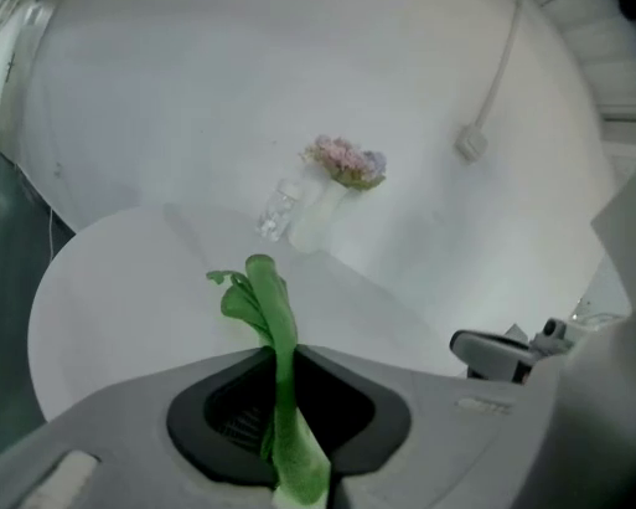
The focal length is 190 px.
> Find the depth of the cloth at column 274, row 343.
10.0 centimeters
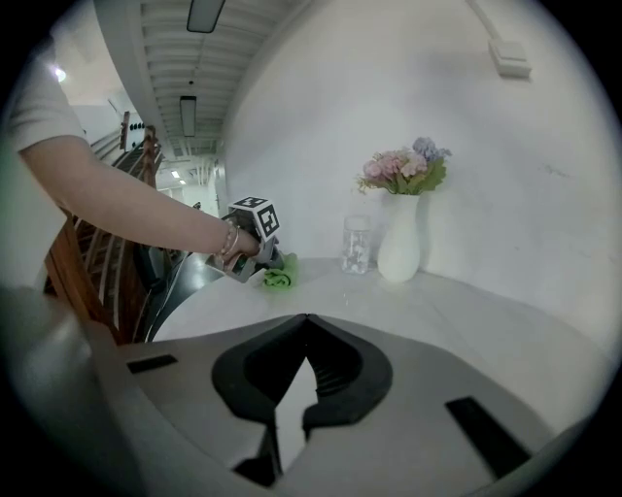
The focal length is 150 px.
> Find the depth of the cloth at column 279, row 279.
33.0 centimeters
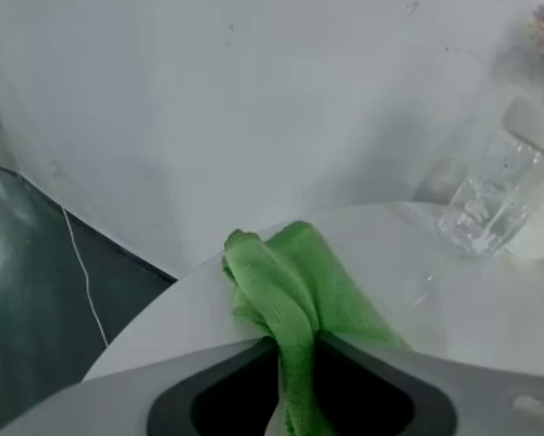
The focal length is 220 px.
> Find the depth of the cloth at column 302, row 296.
11.3 centimeters
